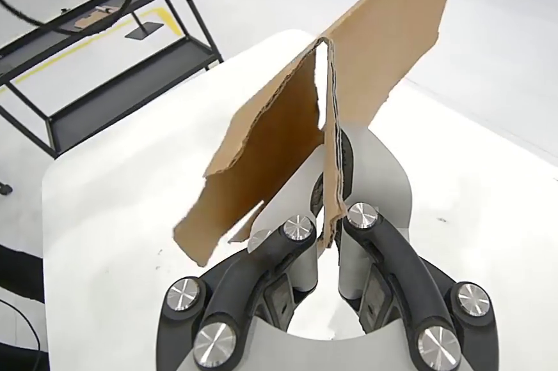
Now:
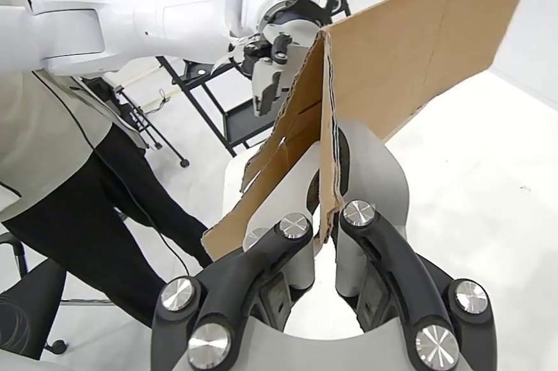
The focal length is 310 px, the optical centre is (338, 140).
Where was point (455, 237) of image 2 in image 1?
hidden
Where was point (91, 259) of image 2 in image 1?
out of view
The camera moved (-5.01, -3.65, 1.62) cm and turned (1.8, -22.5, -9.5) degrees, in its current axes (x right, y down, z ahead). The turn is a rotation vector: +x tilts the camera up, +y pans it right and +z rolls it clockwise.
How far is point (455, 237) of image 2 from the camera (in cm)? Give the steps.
In image 1: hidden, so can't triangulate
Estimated depth ≈ 38.2 cm
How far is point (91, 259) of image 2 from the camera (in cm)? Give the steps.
In image 1: out of view, so can't triangulate
Estimated depth ≈ 77.4 cm
